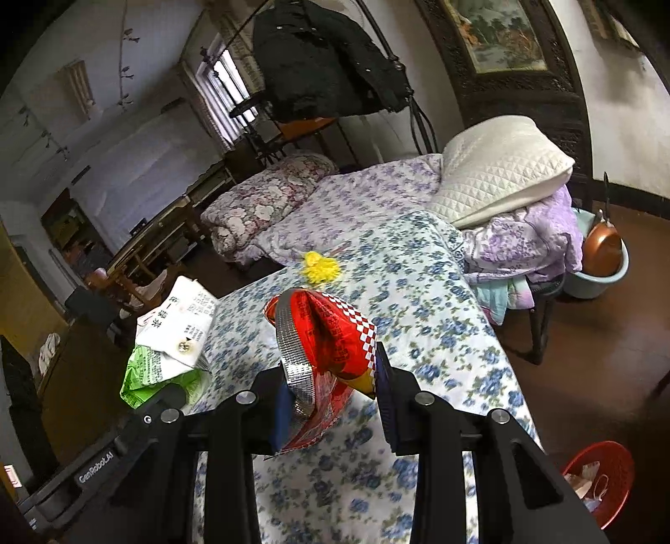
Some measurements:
Q1. Give a pixel on the green wrapper, and its distance along the optical axis in millimetres.
A1. (142,371), 120mm

Q2. how far past point (415,255) is point (349,241), depth-wise
A2. About 113mm.

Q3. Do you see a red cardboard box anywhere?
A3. No.

Q4. At which pixel can you see the red wrapper, and how far away, in millimetres?
A4. (331,335), 100mm

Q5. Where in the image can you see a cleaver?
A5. No cleaver visible.

